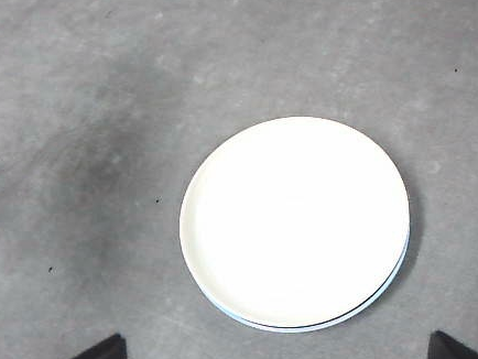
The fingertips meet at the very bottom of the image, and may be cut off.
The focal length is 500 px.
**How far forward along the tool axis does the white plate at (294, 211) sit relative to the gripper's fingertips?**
Approx. 13 in

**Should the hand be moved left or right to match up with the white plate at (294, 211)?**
Right

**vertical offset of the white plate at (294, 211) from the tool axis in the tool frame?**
3 in down

